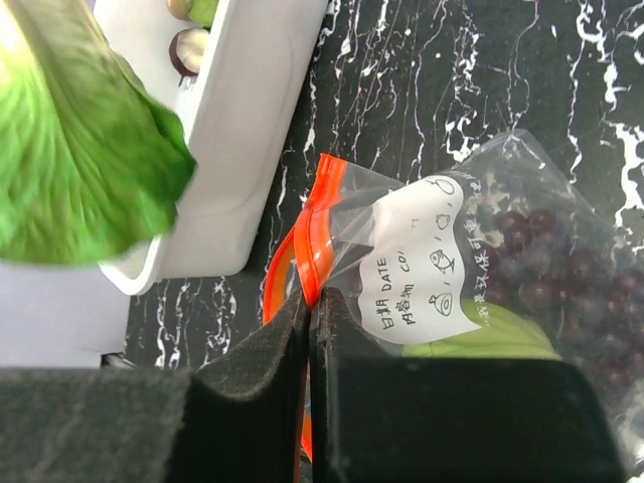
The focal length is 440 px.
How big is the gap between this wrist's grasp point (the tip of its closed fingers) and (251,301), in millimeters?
411

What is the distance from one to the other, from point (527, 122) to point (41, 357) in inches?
30.24

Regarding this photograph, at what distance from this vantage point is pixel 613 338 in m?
0.272

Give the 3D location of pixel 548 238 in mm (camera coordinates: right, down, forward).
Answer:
(157, -2, 296)

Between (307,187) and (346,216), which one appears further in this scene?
(307,187)

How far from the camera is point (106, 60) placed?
215 mm

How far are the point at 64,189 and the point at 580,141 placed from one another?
0.338m

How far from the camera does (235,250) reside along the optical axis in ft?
1.701

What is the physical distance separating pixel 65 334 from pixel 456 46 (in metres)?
0.724

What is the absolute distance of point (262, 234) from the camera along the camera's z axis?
1.792ft

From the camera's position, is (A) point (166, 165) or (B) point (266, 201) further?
(B) point (266, 201)

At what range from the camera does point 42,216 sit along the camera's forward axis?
19.1 cm

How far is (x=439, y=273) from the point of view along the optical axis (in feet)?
0.523

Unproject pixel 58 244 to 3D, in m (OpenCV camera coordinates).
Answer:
(-0.118, 0.001, 0.198)

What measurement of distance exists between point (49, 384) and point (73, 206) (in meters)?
0.188

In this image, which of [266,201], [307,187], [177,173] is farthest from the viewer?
[266,201]

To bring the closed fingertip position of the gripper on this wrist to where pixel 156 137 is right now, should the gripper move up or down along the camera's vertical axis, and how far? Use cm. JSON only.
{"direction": "up", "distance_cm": 7.4}

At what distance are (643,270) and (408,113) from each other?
242mm

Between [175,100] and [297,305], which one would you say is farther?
[175,100]

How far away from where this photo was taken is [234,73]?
0.429 metres

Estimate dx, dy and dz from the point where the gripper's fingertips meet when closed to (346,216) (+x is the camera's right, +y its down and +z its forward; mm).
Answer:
(12, -27, 1)

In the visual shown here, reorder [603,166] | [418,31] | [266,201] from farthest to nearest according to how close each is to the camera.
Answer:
1. [266,201]
2. [418,31]
3. [603,166]

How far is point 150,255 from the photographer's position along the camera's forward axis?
17.00 inches

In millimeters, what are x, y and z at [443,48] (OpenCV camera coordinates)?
(115, -182, 408)

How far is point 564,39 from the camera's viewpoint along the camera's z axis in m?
0.337

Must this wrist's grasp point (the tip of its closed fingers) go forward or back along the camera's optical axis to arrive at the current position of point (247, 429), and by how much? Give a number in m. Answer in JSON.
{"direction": "back", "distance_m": 0.097}

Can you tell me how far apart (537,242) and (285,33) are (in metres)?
0.337
